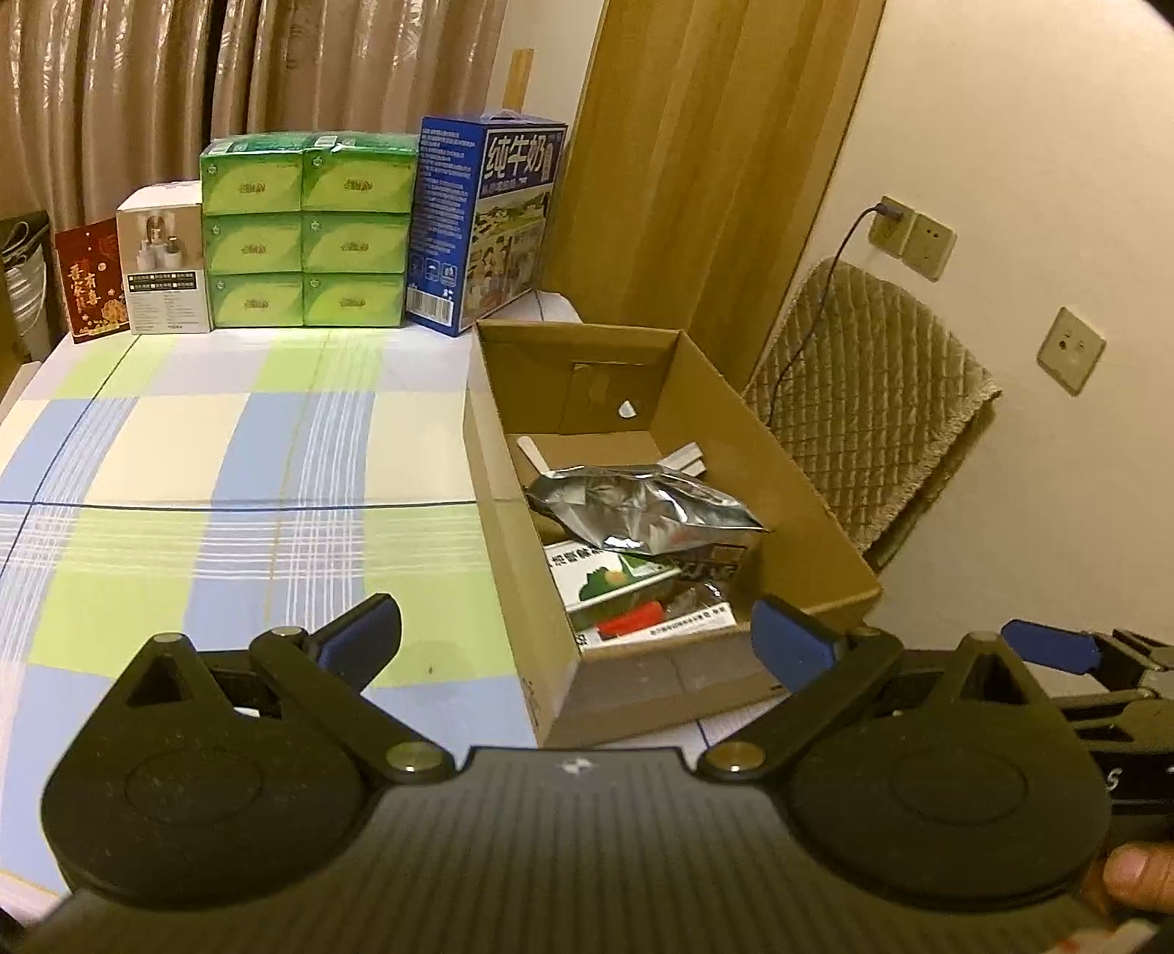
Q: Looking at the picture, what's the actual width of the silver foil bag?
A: Side to side, the width of the silver foil bag is about 6.6 centimetres.
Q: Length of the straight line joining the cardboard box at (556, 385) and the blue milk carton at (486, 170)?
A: The estimated distance from the blue milk carton at (486, 170) to the cardboard box at (556, 385) is 27.7 centimetres.
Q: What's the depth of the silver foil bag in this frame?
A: The silver foil bag lies at roughly 36.7 centimetres from the camera.
